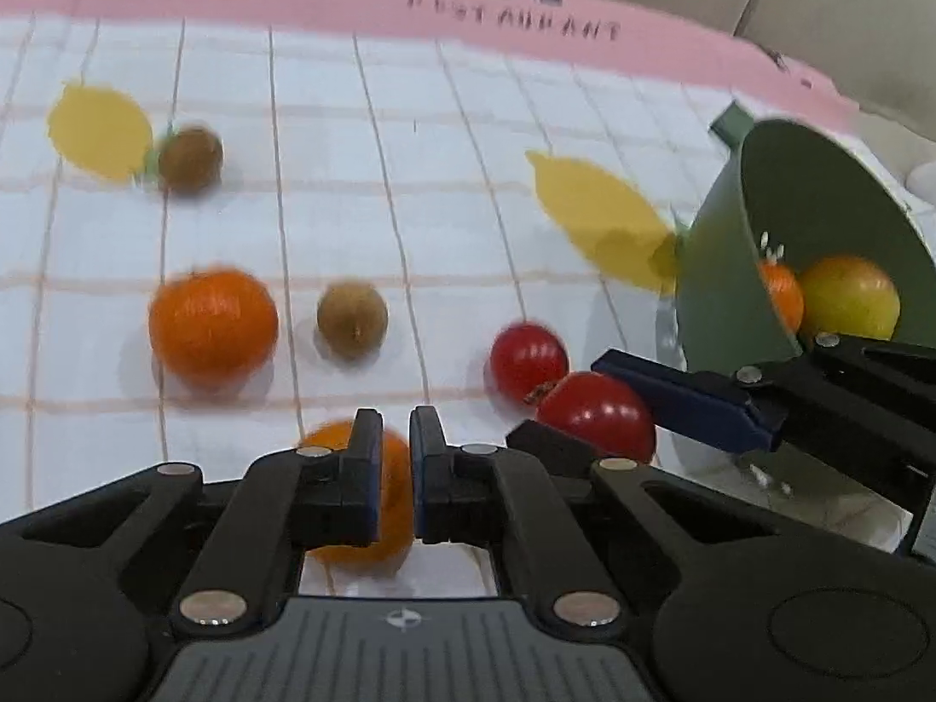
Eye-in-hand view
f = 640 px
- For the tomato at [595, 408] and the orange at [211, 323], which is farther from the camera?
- The orange
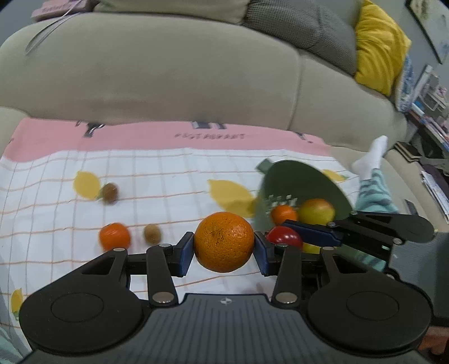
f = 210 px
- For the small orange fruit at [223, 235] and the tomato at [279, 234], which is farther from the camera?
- The tomato
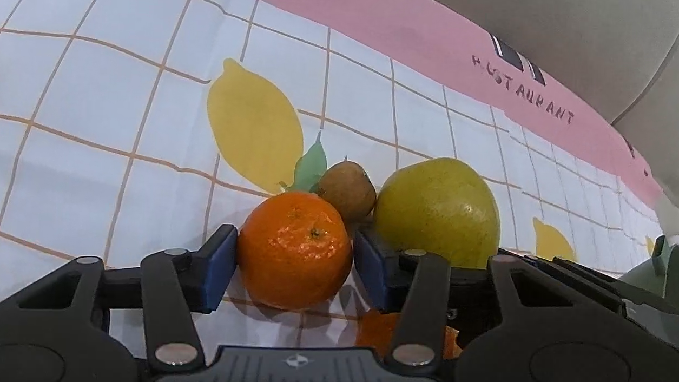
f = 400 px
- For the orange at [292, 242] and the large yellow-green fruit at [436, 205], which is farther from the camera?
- The large yellow-green fruit
